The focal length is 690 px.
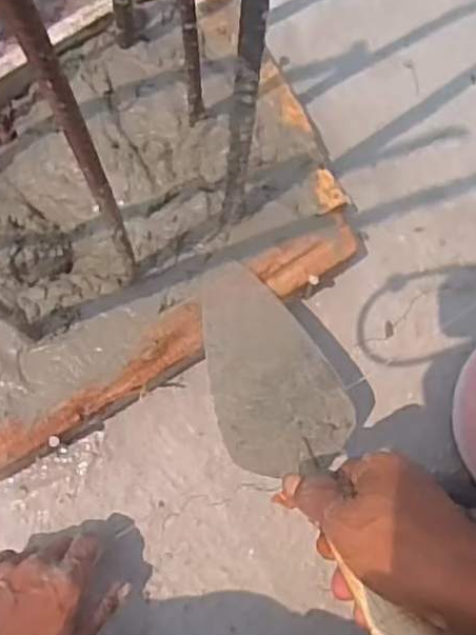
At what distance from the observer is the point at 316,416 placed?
46.2 centimetres

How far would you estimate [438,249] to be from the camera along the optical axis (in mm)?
588

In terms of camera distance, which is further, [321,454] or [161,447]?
[161,447]

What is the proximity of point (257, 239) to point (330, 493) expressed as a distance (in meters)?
0.219

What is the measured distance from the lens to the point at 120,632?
1.714ft

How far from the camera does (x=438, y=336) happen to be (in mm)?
567

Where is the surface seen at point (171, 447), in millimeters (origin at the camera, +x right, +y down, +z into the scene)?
(-54, 106, 548)

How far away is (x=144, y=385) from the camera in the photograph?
0.497 m

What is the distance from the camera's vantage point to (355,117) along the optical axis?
0.606 meters

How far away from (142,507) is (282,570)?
124 mm

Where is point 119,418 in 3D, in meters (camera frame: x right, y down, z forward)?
(-0.096, 0.083, 0.551)

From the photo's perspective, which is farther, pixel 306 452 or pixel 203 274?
pixel 203 274

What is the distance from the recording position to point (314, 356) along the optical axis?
479 mm

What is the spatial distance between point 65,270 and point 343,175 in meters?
0.241

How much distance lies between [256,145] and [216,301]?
120 mm

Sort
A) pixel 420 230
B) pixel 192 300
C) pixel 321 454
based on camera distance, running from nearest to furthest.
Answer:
1. pixel 321 454
2. pixel 192 300
3. pixel 420 230

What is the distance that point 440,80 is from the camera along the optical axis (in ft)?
2.009

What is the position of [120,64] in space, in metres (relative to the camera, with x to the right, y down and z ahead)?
(-0.087, -0.181, 0.536)

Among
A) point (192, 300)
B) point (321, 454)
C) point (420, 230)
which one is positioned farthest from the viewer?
point (420, 230)

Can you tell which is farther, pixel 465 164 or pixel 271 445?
pixel 465 164

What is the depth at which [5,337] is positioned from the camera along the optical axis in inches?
19.61

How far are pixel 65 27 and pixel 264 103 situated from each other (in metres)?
0.155

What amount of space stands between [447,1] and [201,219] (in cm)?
29.4
